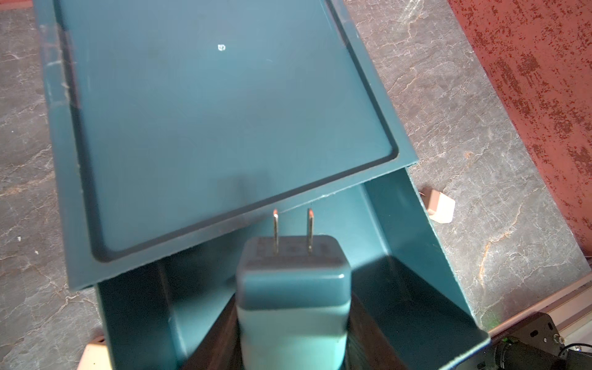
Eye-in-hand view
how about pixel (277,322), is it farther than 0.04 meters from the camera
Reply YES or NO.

YES

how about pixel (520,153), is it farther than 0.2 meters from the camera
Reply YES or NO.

YES

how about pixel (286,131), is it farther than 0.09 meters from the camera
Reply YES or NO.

YES

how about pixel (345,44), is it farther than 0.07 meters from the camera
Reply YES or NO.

YES

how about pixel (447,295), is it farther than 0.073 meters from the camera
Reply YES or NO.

YES

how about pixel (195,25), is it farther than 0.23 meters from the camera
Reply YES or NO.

NO

